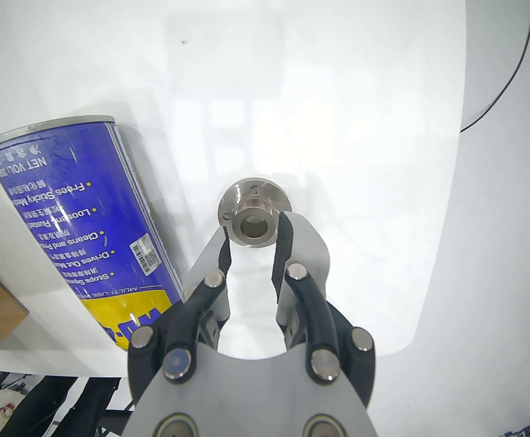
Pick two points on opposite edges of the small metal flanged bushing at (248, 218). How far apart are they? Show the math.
Physical size ≈ 5.0 cm
Opposite edges: (236, 243), (268, 180)
Apparent size = √((268 - 236)² + (243 - 180)²) = 71 px
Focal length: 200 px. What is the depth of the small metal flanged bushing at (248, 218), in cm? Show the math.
Distance = focal length × physical size / apparent size = 200 × 5.0 / 71 = 14.1 cm
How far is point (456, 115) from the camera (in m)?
0.12
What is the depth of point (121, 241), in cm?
11.6
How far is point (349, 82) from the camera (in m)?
0.12
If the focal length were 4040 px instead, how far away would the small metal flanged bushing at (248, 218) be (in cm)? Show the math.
Distance = focal length × physical size / apparent size = 4040 × 5.0 / 71 = 284.5 cm
